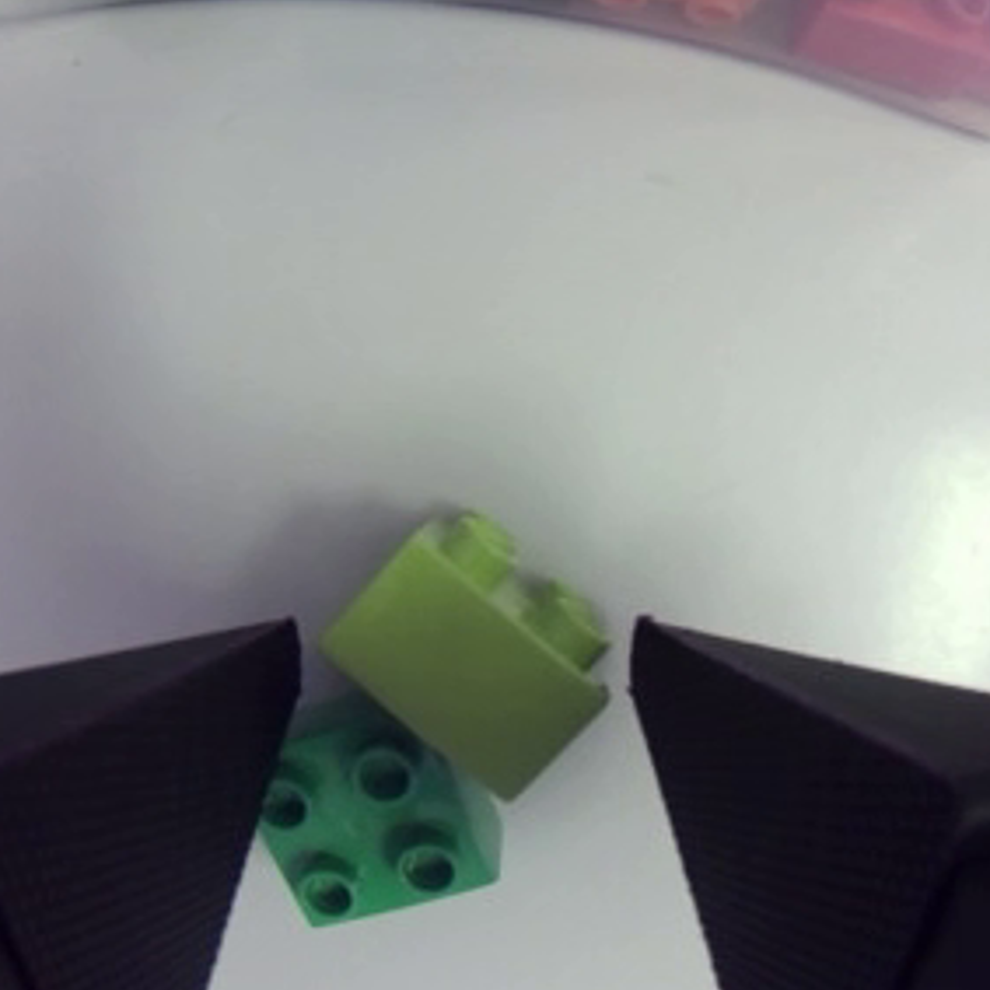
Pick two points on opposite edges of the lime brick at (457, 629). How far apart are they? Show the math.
Physical size ≈ 3.5 cm
Opposite edges: (384, 564), (575, 734)
Size in pixels = √((575 - 384)² + (734 - 564)²) = 256 px
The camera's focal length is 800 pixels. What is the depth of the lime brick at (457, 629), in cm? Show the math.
Distance = focal length × physical size / size in pixels = 800 × 3.5 / 256 = 10.9 cm
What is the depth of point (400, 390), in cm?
12.4
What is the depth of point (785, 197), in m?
0.12
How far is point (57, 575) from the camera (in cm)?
12.7
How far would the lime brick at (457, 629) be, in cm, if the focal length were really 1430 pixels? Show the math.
Distance = focal length × physical size / size in pixels = 1430 × 3.5 / 256 = 19.6 cm
